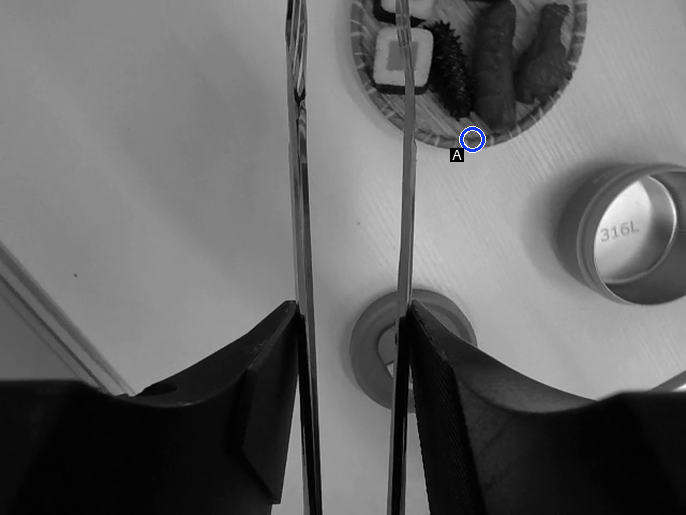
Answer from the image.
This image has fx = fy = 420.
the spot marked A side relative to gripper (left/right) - Right
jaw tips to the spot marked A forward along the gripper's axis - 0.207 metres
